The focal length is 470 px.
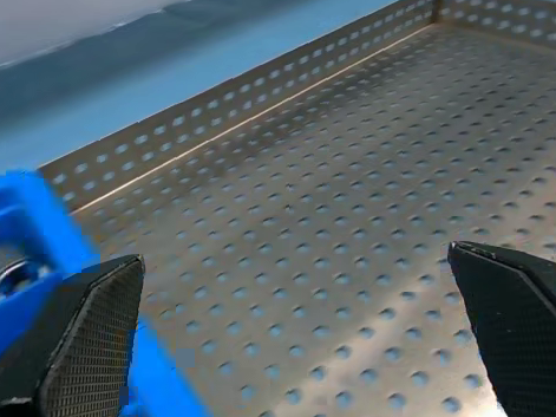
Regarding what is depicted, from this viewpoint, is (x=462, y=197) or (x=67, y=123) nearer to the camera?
(x=462, y=197)

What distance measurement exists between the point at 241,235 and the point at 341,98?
17.0 cm

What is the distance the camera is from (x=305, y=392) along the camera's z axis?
20.5cm

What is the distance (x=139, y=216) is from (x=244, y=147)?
0.316 ft

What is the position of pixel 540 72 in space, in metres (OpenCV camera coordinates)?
(0.215, -0.112, 0.391)

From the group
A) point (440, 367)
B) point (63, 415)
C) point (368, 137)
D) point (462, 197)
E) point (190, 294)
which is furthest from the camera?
point (368, 137)

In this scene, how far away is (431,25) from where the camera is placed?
1.559 feet

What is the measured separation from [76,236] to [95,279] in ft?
0.431

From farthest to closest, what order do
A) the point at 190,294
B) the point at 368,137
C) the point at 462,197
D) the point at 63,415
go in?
1. the point at 368,137
2. the point at 462,197
3. the point at 190,294
4. the point at 63,415

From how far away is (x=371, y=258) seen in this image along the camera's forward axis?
0.261 m

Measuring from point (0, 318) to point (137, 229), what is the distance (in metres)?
0.103

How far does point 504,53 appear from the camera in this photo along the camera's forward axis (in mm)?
421

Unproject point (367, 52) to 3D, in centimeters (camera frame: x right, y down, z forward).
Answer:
(8.3, -14.4, 43.4)

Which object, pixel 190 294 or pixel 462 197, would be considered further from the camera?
pixel 462 197

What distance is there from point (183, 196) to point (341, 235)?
0.111 meters

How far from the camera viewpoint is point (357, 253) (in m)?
0.264

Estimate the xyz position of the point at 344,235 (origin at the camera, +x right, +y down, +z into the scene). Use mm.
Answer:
(38, 16, 275)

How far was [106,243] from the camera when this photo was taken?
28.5cm

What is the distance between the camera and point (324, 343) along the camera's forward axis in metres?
0.224

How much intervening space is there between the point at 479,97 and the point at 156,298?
288 millimetres

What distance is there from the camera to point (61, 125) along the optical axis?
1.348ft

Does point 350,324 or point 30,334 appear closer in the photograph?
point 30,334

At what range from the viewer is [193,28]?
0.543 m
